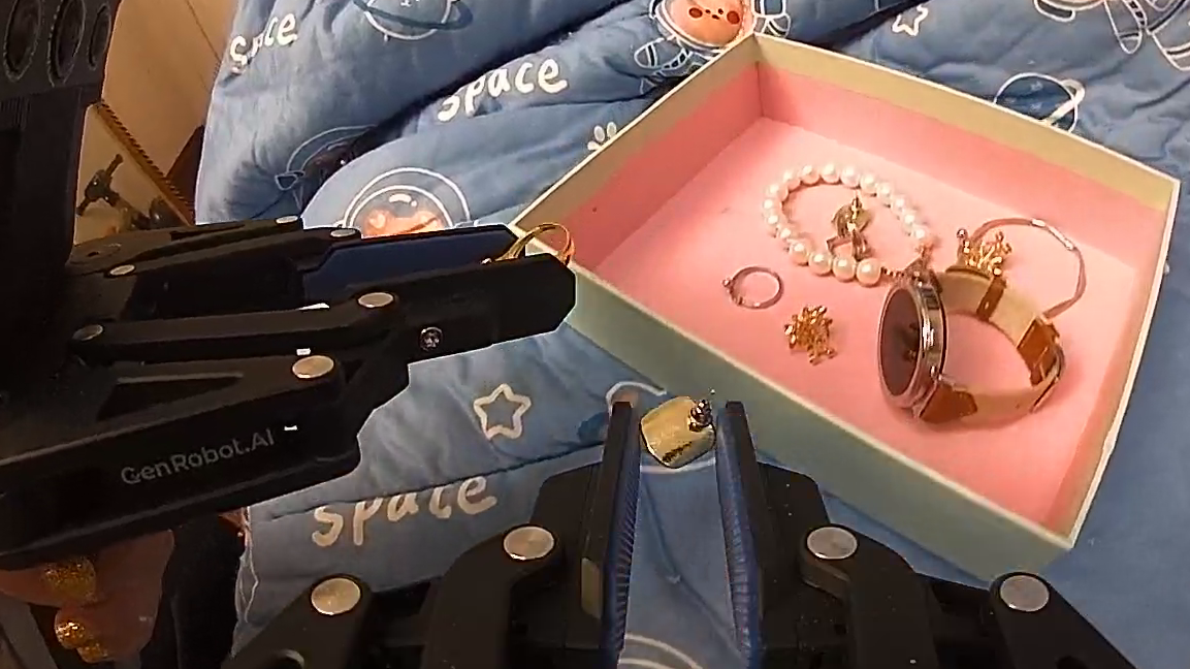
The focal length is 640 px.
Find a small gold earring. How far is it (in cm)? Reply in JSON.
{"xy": [672, 436], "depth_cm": 12.5}
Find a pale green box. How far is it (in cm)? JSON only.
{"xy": [808, 427], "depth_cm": 16.0}
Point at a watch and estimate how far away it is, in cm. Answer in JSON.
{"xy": [942, 349], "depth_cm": 17.3}
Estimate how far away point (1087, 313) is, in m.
0.204
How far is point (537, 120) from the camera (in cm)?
31.2
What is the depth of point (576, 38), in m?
0.323
